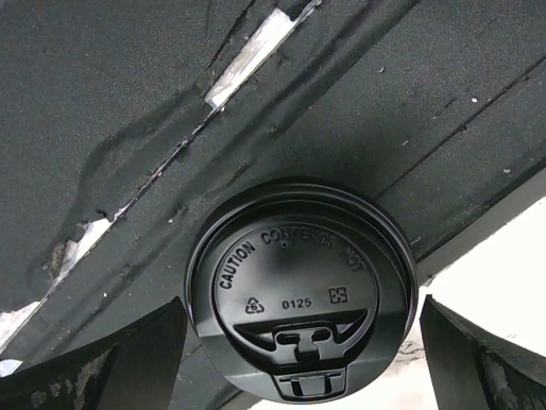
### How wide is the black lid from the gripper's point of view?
8.4 centimeters

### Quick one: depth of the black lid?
14.6 centimeters

